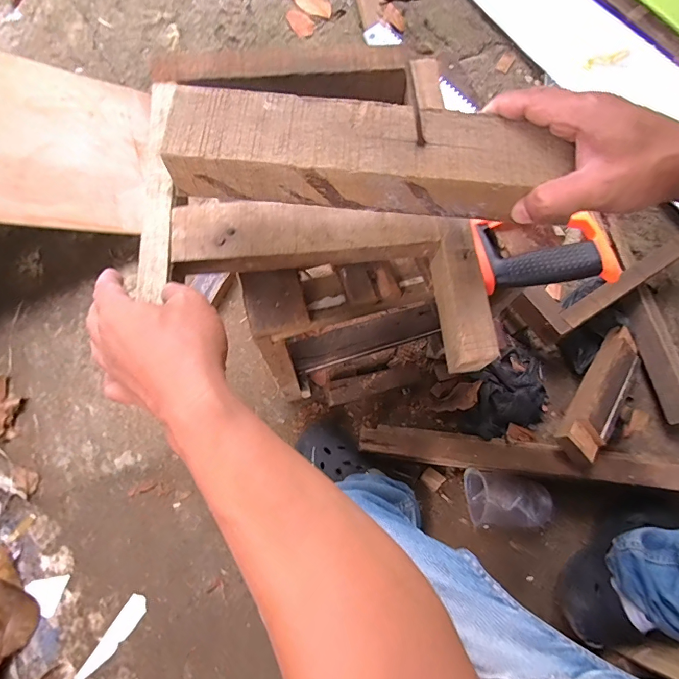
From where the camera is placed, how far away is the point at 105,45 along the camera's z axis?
1.029 m

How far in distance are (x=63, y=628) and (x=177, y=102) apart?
0.781 metres

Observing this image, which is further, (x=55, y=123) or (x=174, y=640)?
(x=55, y=123)

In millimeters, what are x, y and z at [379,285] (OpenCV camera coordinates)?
(41, -56, 424)

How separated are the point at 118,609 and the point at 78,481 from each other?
217mm

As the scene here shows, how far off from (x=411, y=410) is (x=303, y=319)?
0.449 m

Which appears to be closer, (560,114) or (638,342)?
(560,114)

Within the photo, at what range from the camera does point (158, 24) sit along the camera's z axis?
104.9cm

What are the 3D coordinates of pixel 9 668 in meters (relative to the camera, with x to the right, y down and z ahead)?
(-0.497, 0.495, 0.617)

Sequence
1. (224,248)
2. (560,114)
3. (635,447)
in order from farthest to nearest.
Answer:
(635,447), (224,248), (560,114)

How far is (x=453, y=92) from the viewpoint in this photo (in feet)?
1.597

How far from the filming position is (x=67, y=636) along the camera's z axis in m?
0.639

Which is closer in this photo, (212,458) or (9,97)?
(212,458)

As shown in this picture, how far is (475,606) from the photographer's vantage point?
27.9cm

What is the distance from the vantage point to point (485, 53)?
1.038 m

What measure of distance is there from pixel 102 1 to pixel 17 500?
3.991ft

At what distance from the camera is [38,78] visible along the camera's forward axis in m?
0.837

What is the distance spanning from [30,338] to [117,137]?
1.482 feet

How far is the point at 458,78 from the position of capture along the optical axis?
512 millimetres

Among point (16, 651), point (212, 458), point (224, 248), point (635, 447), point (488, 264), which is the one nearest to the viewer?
point (212, 458)

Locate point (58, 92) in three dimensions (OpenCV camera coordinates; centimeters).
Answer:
(-58.2, -51.2, 85.0)

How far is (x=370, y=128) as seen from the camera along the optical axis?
0.290 meters

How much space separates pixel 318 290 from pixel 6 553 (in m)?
0.689
